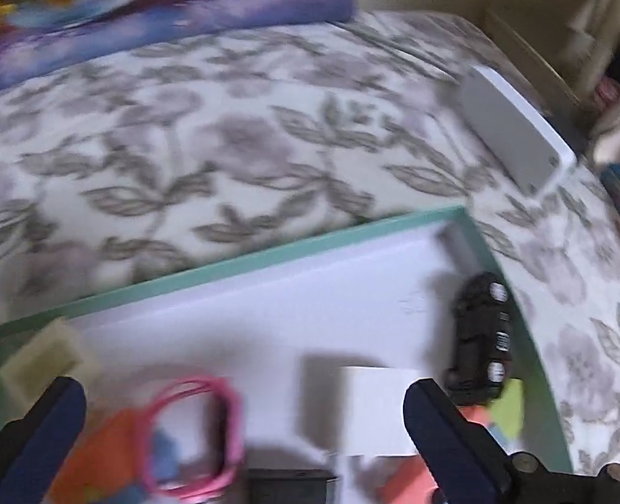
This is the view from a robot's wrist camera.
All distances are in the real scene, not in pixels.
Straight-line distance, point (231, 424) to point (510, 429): 15.0 centimetres.
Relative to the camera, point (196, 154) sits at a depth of 25.8 centimetres.
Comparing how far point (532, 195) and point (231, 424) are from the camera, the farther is point (532, 195).
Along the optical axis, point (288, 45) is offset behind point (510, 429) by 16.1 centimetres.
